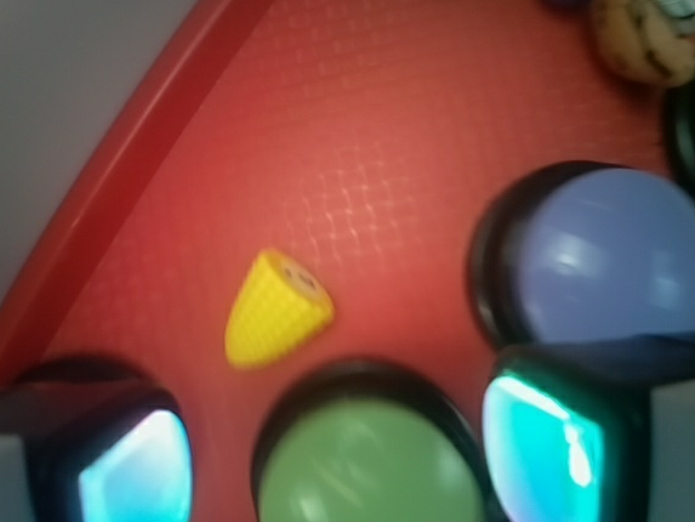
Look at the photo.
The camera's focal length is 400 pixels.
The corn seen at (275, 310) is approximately 3 centimeters in width.
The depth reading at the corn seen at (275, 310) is 14 centimeters.
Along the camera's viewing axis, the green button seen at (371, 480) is 12 centimeters out.
